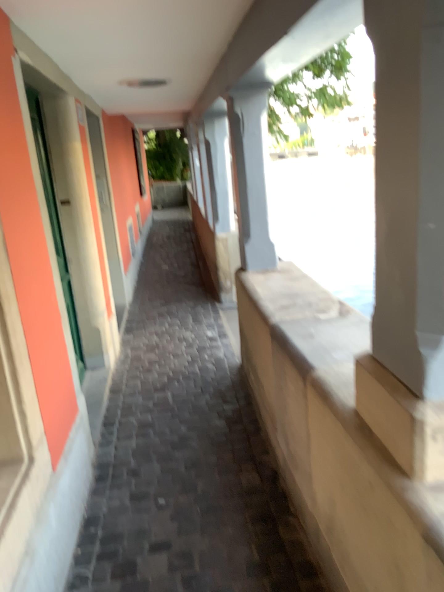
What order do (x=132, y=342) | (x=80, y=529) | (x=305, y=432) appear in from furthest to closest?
(x=132, y=342)
(x=80, y=529)
(x=305, y=432)

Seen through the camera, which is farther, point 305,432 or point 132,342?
point 132,342

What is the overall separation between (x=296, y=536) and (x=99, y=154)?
126 inches

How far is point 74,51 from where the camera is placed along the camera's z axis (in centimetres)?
251

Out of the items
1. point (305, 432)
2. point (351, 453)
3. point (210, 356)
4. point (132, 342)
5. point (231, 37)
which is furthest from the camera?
point (132, 342)

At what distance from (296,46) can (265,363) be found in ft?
4.58

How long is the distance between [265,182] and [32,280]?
7.18ft

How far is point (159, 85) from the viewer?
3.63 meters

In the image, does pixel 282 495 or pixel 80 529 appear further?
pixel 282 495

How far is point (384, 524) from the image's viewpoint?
1184 millimetres

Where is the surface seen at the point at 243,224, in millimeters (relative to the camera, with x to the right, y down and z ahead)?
(130, -456, 3186)

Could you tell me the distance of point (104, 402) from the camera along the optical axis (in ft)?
10.5

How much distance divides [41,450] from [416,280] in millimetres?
1385

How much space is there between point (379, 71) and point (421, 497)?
93cm

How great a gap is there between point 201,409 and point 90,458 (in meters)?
0.80

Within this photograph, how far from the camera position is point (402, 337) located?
1.13m

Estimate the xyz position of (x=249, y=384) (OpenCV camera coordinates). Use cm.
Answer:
(17, 56, 305)

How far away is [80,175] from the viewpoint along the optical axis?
354cm

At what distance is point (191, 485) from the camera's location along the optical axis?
2.30 m

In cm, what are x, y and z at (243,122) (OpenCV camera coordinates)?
(12, -105, 300)

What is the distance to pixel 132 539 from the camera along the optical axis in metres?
2.00

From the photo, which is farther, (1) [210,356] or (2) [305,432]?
(1) [210,356]

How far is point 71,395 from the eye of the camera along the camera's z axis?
7.40 ft
